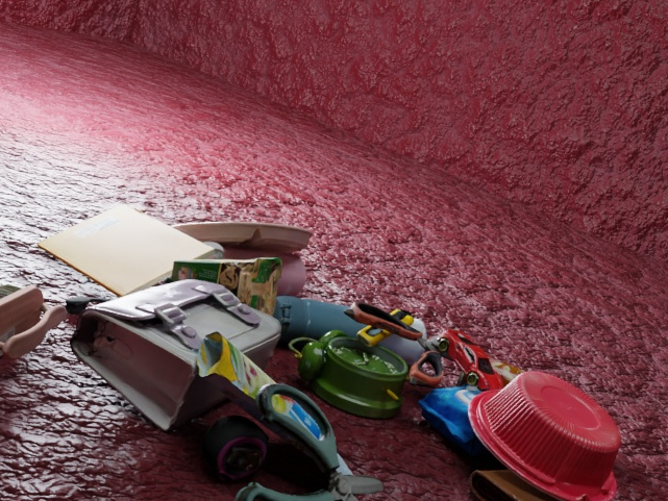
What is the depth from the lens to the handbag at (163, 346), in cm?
100.9
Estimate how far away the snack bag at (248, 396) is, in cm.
92.2
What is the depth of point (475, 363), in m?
1.157
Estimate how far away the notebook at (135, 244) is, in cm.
125.4
